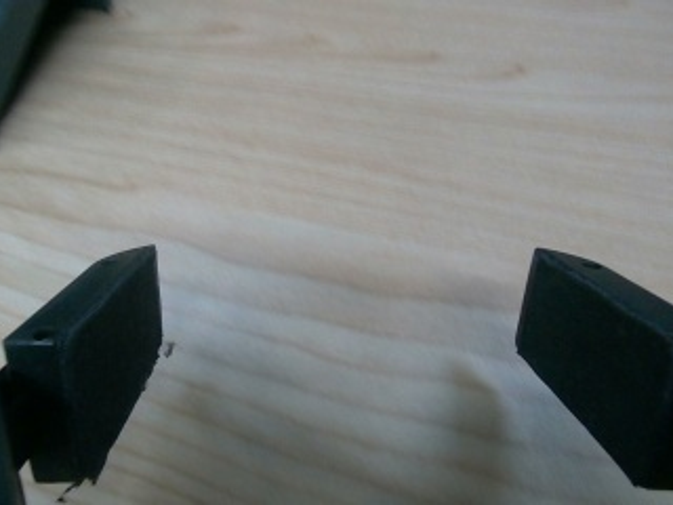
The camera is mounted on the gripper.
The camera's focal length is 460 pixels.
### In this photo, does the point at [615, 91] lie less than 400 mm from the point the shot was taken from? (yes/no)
Yes

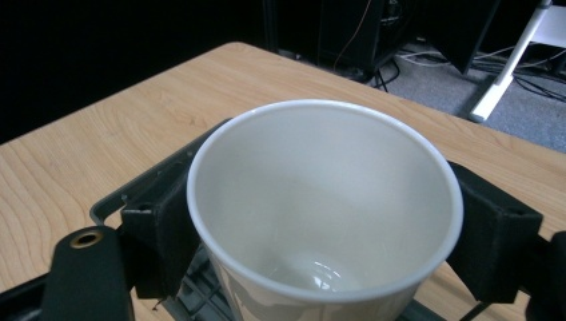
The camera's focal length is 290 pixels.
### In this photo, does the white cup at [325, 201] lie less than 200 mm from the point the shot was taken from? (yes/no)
Yes

